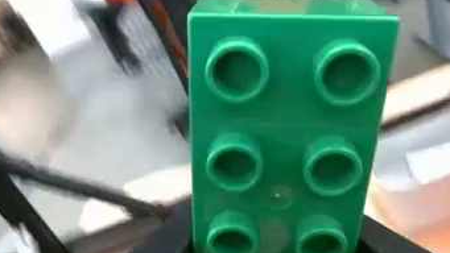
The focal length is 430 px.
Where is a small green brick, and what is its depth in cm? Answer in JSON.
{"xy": [292, 54], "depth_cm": 6.5}
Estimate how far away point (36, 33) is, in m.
4.706
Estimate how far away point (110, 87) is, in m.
4.399
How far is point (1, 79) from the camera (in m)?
4.986
